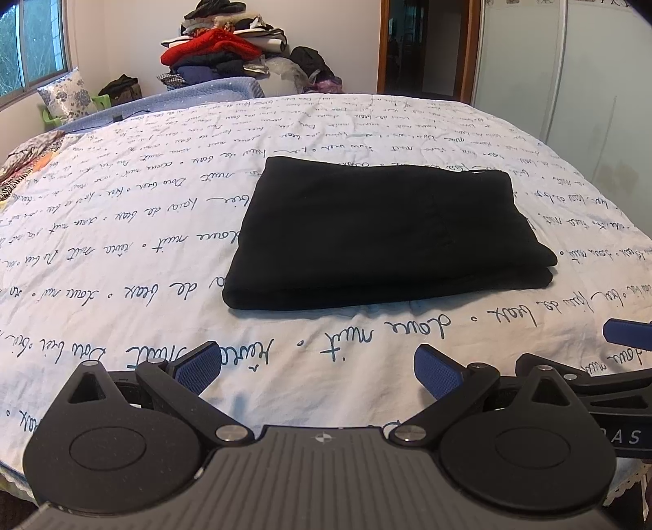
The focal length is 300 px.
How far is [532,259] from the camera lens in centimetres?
21.6

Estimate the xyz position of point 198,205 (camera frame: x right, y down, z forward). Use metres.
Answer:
(-0.138, -0.076, 0.312)

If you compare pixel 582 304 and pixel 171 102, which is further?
pixel 171 102

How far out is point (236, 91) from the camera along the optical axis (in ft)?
3.443

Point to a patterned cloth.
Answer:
(25, 162)

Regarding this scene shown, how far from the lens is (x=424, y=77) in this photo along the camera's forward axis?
3344 millimetres

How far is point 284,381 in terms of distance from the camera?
16.9cm

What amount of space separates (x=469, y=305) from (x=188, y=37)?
2.483 metres

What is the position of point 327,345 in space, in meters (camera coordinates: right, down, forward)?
(0.003, 0.045, 0.188)

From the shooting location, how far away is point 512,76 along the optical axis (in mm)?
913

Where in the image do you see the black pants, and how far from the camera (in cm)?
(387, 232), 24.5 cm

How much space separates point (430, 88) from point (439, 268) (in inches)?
163.63

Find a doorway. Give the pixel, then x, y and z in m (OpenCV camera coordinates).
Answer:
[424, 45], at (1.340, -3.023, 3.034)

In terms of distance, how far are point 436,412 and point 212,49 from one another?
7.082 ft

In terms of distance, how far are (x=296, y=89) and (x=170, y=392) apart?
2251 millimetres

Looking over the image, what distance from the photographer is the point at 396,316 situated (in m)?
0.204

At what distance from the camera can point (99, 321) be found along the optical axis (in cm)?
19.1

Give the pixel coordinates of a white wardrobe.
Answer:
(571, 82)

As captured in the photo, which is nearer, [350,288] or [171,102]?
[350,288]

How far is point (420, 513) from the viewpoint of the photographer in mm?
38

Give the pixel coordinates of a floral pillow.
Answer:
(67,96)

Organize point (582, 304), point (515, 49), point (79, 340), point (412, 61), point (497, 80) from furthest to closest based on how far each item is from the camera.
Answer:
point (412, 61), point (497, 80), point (515, 49), point (582, 304), point (79, 340)
